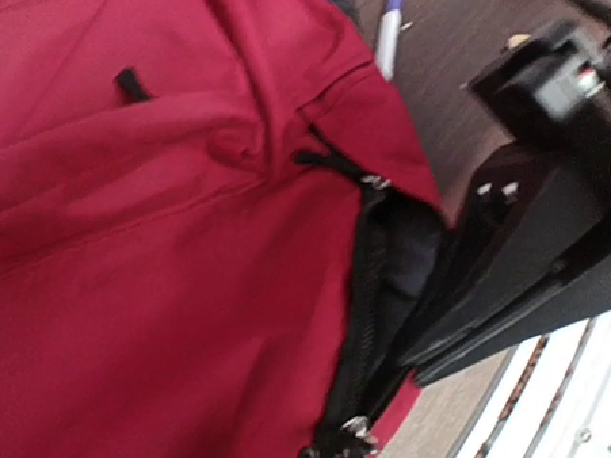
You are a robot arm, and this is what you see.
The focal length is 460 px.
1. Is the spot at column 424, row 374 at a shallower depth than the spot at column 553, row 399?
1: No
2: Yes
2
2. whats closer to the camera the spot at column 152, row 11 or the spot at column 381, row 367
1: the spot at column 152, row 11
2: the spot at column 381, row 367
2
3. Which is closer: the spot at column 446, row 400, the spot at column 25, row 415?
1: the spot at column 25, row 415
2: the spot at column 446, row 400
1
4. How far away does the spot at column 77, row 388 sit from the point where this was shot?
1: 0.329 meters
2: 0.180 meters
2
